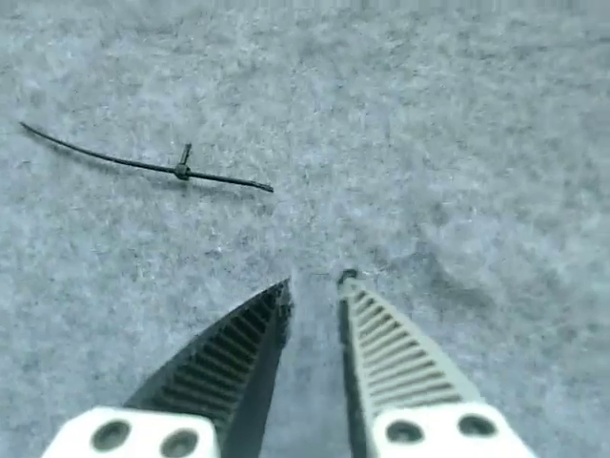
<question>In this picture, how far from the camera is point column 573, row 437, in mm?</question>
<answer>121 millimeters</answer>
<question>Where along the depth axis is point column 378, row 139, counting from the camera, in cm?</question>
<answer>15.1 centimeters</answer>
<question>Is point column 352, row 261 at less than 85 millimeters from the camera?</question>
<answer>no</answer>
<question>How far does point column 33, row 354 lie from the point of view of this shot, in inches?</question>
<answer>5.9 inches</answer>
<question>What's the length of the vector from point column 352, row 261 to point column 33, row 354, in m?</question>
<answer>0.115 meters</answer>
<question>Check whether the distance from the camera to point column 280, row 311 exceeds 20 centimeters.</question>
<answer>no</answer>
